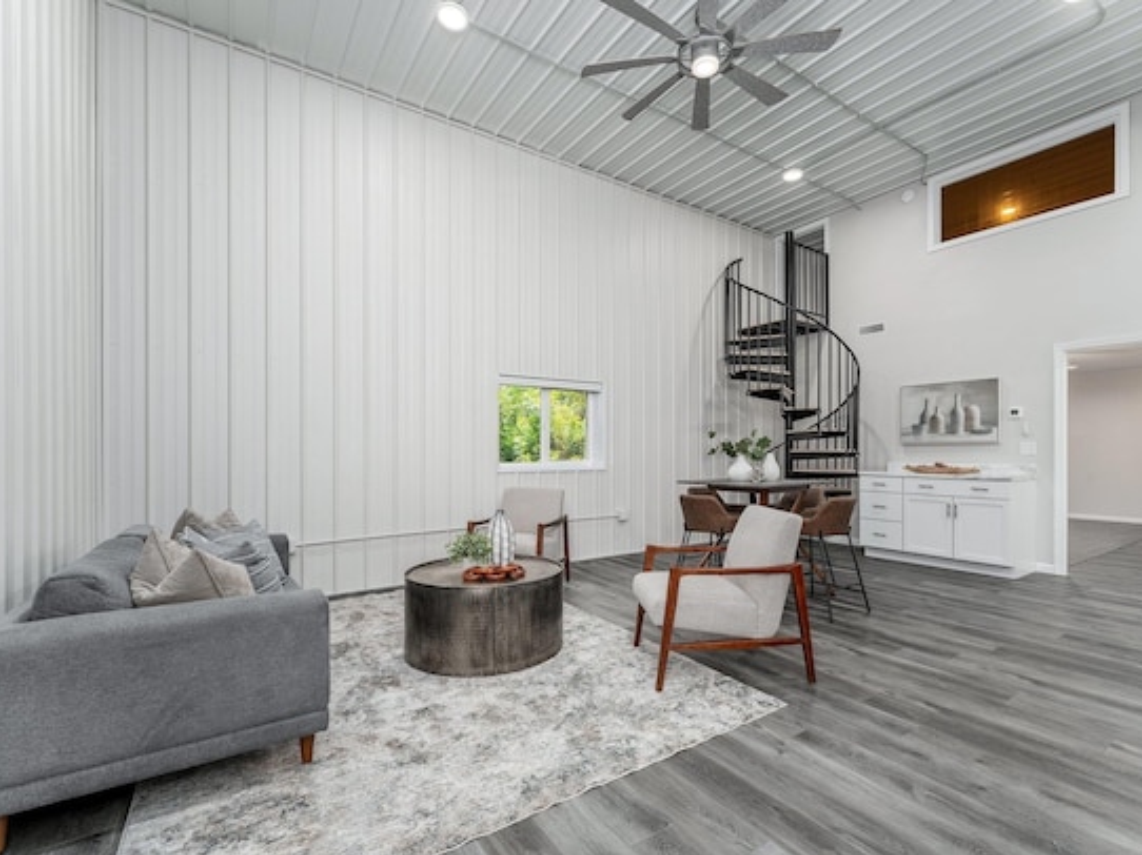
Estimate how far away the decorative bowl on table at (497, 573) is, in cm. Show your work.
Edge pixels: (461, 575), (525, 571)
Real span: about 37.2 cm
Span in pixels = sqrt((525 - 461)^2 + (575 - 571)^2) = 64 px
Focal length: about 540 px
Depth = focal length * real span / span in pixels = 540 * 37.2 / 64 = 313.9 cm
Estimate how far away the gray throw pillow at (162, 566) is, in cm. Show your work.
Edge pixels: (169, 537), (133, 598)
Real span: about 29.9 cm
Span in pixels = sqrt((169 - 133)^2 + (598 - 537)^2) = 71 px
Depth = focal length * real span / span in pixels = 540 * 29.9 / 71 = 227.4 cm
